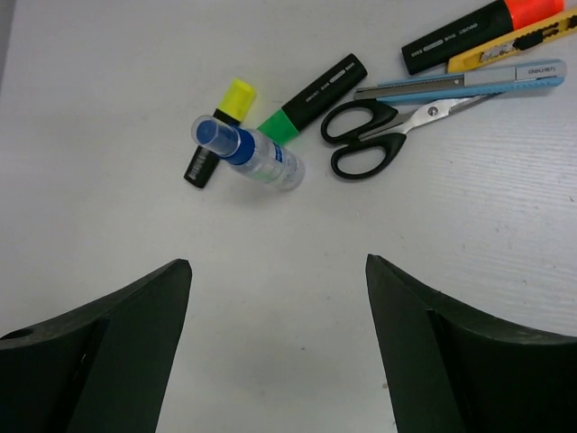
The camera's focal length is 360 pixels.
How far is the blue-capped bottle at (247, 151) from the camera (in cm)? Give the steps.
Physical size ≈ 2.9 cm
Edge pixels: (236, 169), (260, 132)
Apparent size = √((260 − 236)² + (169 − 132)²) = 44 px
Distance from the camera = focal length × physical size / apparent size = 360 × 2.9 / 44 = 23.7 cm
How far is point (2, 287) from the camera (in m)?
0.437
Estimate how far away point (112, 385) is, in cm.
8.5
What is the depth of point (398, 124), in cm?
27.9
